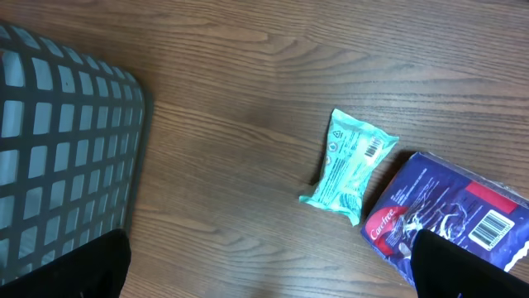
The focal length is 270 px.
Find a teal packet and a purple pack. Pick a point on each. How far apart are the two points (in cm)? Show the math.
Teal packet: at (360, 144), depth ~ 32.7 cm
Purple pack: at (440, 199), depth ~ 26.8 cm
Gap in the image plane ~ 8.2 cm
Depth gap = 32.7 - 26.8 = 5.9 cm
Distance = sqrt(gap in the image plane**2 + depth gap**2) = sqrt(8.2**2 + 5.9**2) = 10.1 cm
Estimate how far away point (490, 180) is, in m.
0.298
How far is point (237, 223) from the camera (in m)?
0.395
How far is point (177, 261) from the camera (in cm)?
42.1
